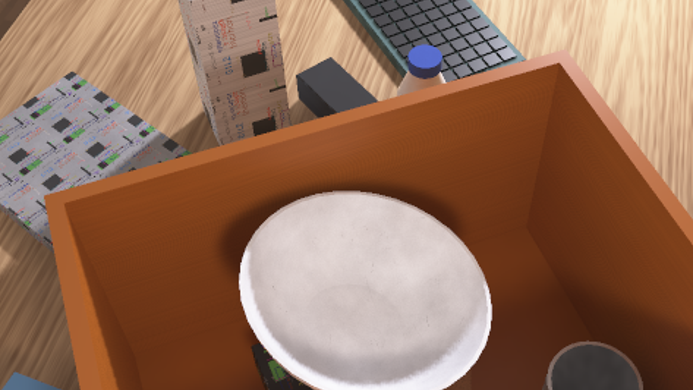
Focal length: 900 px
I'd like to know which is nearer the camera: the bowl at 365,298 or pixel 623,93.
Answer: bowl at 365,298
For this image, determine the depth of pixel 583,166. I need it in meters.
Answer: 0.694
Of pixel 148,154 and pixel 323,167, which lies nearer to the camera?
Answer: pixel 323,167
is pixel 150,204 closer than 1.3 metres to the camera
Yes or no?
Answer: yes
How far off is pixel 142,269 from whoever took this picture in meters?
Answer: 0.698
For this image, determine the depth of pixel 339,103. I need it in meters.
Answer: 0.916
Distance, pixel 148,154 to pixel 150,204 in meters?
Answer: 0.276
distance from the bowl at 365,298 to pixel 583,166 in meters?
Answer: 0.200
